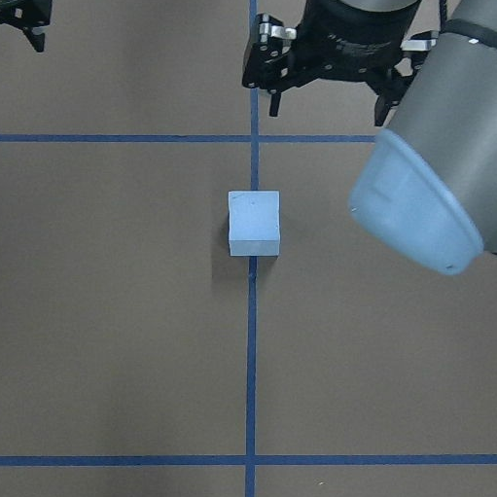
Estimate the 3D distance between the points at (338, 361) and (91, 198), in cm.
36.9
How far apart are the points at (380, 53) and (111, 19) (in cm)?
61.0
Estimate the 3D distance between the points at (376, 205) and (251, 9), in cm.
70.6
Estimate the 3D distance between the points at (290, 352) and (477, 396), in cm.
22.2
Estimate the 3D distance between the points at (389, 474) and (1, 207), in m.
0.568
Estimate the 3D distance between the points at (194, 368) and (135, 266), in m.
0.144
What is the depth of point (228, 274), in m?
0.830
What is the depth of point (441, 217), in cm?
32.8
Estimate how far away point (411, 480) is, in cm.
75.5
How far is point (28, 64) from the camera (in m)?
0.937
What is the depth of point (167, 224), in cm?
85.6
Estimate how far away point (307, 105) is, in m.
0.920
